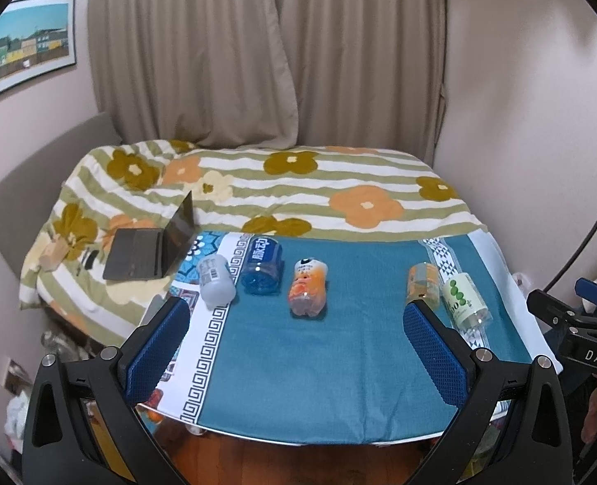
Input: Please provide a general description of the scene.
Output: The scene shows a bedroom in which a table covered with a blue-green cloth stands in front of a bed with striped, floral bedding. Several plastic bottles and containers are arranged on the cloth, and a laptop rests nearby. Black gripper arms with blue pads extend into the foreground.
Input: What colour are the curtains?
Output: The curtains are greyish-brown.
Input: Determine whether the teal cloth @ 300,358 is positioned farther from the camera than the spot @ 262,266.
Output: nope
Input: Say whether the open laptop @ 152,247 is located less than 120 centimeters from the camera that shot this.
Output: yep
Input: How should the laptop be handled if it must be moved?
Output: It should be closed gently and lifted by its base rather than by its screen.
